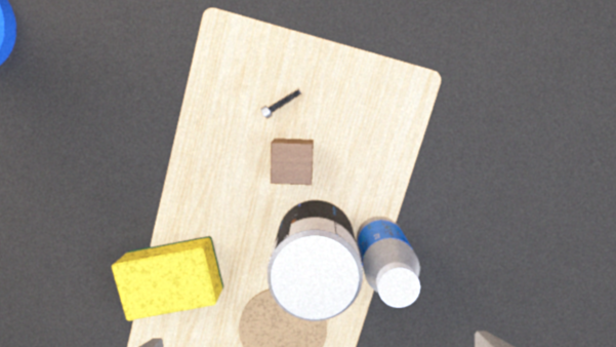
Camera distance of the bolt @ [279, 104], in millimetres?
449 millimetres, roughly.
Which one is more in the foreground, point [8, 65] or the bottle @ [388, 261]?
It's the bottle @ [388, 261].
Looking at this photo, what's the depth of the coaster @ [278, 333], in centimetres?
It's 49.3 centimetres away.
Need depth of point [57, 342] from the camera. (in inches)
It's about 19.9 inches away.
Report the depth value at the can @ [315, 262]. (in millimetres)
368 millimetres, roughly.
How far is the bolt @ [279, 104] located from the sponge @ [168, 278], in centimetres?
I get 18.9 centimetres.
